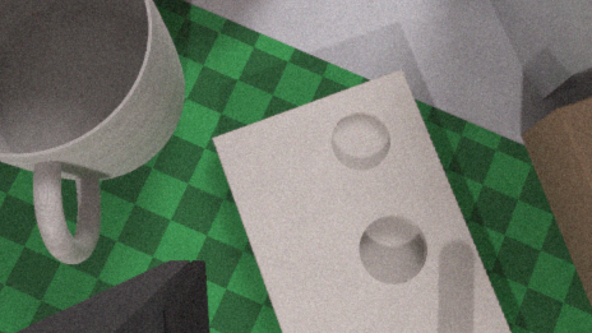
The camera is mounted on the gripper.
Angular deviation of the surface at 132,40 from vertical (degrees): 90°
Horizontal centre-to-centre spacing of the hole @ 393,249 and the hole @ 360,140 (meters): 0.053 meters
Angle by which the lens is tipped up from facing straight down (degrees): 9°
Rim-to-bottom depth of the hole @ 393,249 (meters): 0.011 meters
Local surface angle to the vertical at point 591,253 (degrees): 0°
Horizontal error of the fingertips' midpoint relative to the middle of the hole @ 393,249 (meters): 0.023 meters
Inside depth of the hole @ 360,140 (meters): 0.004 meters
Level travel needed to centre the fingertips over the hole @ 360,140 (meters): 0.070 meters
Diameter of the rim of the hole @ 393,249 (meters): 0.032 meters
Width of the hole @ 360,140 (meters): 0.028 meters
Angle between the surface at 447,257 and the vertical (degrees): 90°
